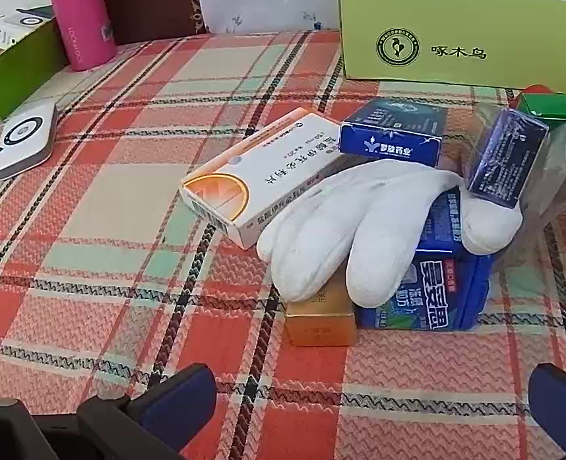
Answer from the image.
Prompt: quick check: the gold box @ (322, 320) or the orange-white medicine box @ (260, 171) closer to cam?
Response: the gold box

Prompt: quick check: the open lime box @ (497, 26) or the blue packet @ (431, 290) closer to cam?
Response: the blue packet

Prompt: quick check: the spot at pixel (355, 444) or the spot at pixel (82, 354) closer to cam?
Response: the spot at pixel (355, 444)

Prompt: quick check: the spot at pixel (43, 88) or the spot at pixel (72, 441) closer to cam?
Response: the spot at pixel (72, 441)

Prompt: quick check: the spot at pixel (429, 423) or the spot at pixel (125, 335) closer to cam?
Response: the spot at pixel (429, 423)

